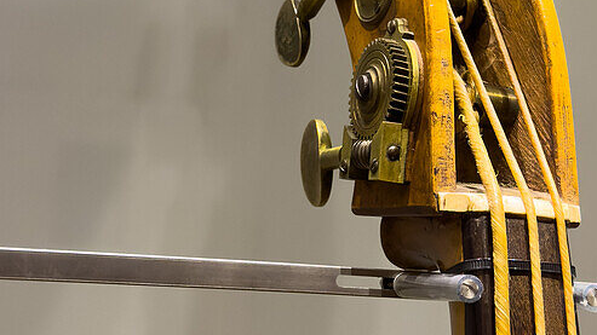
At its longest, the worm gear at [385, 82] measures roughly 1.9in.
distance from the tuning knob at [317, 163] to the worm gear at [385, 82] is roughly 2.9in
